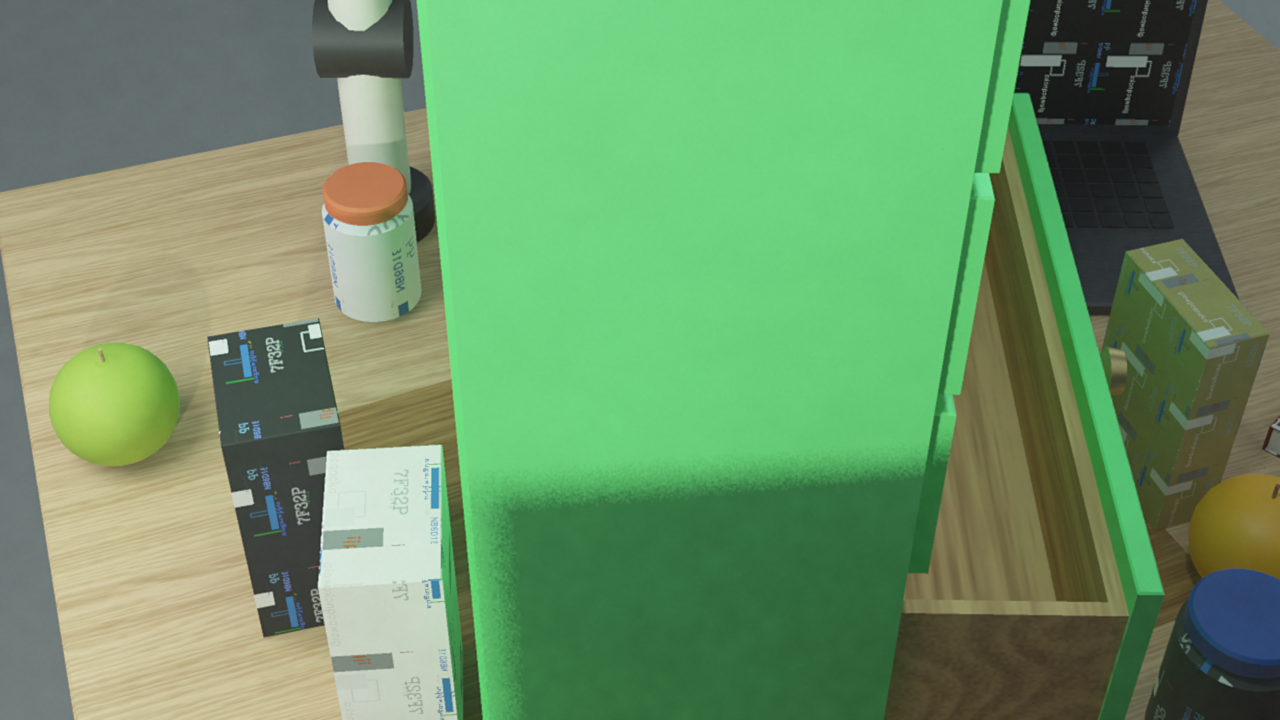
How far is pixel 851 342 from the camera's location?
666 millimetres

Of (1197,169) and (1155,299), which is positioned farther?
(1197,169)

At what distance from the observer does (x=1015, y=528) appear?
36.91 inches

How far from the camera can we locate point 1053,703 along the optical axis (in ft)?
2.745

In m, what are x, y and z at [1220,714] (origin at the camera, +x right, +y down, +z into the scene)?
(0.305, 0.186, 0.914)

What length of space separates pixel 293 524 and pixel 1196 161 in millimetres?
805

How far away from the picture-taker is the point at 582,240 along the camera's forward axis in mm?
634

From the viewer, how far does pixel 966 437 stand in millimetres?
989

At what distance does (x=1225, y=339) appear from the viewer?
39.28 inches

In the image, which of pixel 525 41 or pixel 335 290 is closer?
pixel 525 41

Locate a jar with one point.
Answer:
(371,242)

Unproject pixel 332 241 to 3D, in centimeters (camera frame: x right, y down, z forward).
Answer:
(-21.2, -8.2, 119.8)

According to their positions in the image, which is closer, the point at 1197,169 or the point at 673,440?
the point at 673,440

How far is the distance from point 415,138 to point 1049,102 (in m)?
0.509

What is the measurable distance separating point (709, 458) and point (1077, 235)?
2.220 ft

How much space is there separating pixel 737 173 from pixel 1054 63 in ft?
2.692

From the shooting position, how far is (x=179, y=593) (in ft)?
3.466

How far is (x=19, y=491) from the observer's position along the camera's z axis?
2.405m
